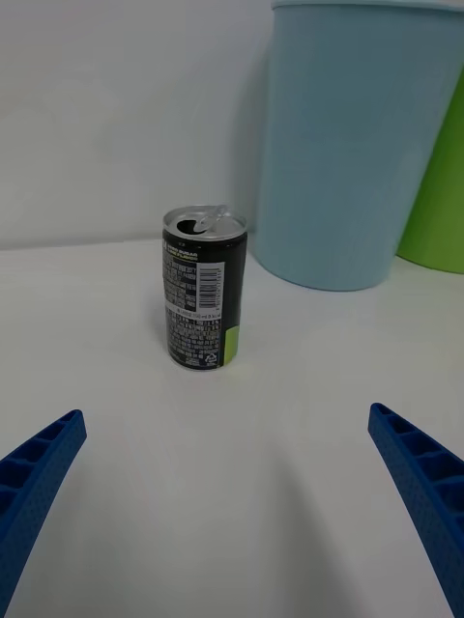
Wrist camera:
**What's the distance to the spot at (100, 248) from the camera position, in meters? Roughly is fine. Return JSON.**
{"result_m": 0.43}

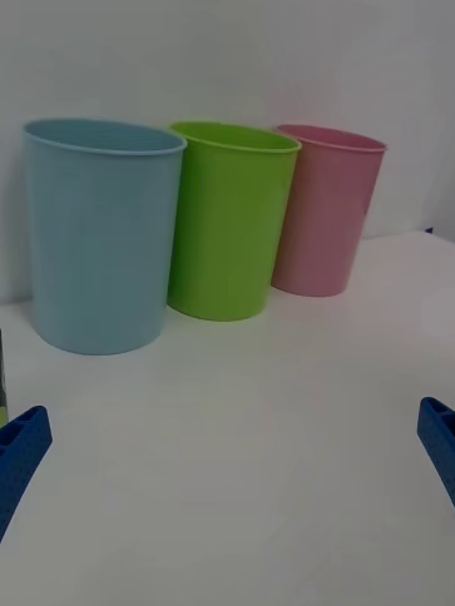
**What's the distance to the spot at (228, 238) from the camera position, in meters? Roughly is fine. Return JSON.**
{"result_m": 0.58}

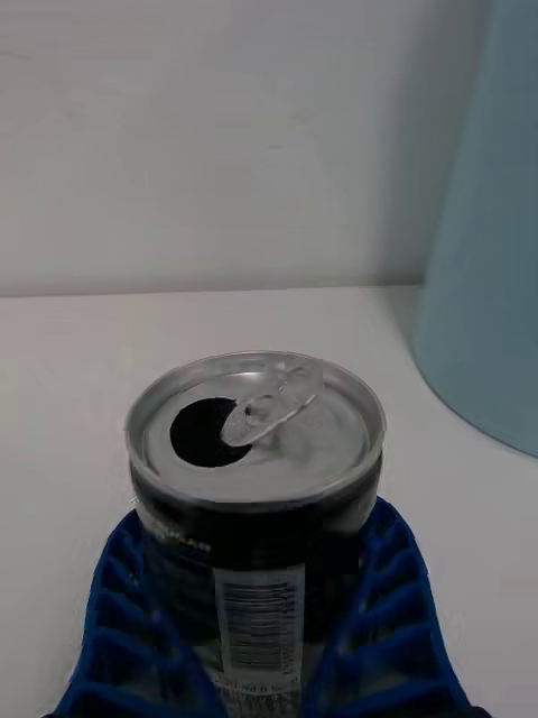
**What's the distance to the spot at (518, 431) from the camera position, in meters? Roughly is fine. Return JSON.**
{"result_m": 0.20}

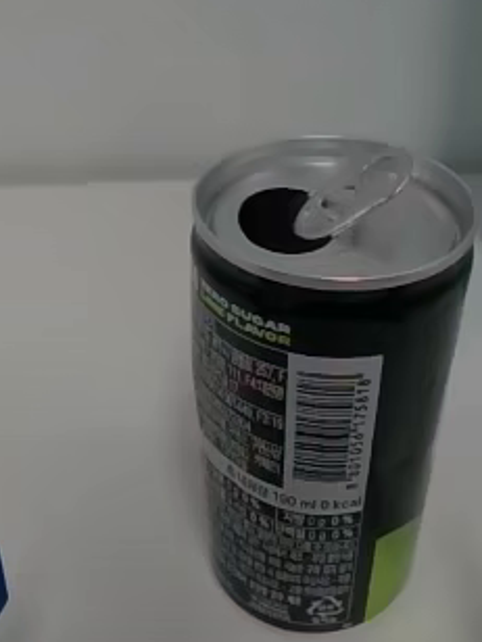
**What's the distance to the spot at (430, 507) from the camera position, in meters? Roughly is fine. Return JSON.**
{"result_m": 0.22}

